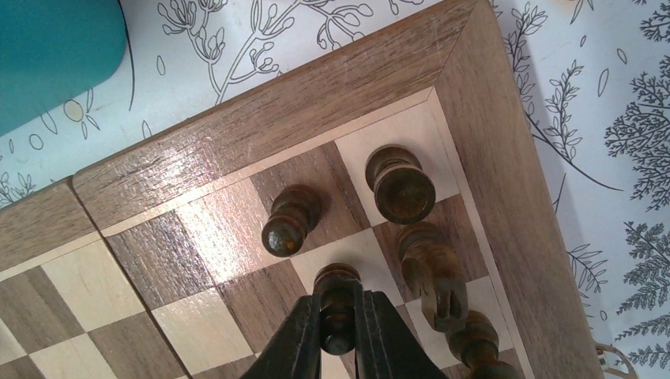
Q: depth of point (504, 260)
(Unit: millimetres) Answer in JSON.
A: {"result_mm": 110}
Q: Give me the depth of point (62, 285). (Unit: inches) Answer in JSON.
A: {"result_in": 4.9}
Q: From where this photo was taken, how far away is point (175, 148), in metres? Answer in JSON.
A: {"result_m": 0.108}
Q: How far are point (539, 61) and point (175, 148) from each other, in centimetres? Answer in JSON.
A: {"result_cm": 12.6}
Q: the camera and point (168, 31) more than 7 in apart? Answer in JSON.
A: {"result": false}
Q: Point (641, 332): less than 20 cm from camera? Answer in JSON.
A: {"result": true}
